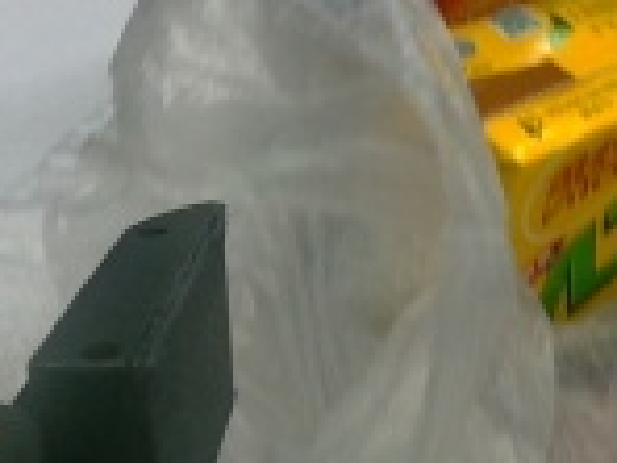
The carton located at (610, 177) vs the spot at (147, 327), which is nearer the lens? The spot at (147, 327)
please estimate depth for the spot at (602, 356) 20.2 centimeters
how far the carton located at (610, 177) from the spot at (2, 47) 25.4 centimeters
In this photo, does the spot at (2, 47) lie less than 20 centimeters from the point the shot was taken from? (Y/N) N
